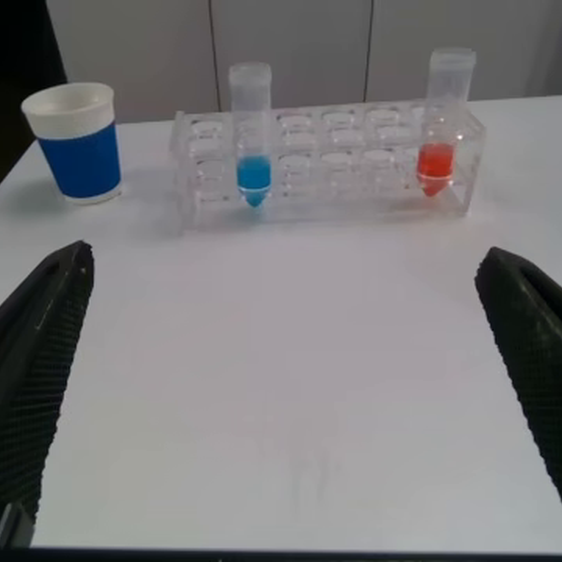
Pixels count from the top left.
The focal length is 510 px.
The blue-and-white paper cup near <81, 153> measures 6.3 centimeters across.
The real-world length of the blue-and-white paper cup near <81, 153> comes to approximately 10.8 centimeters.
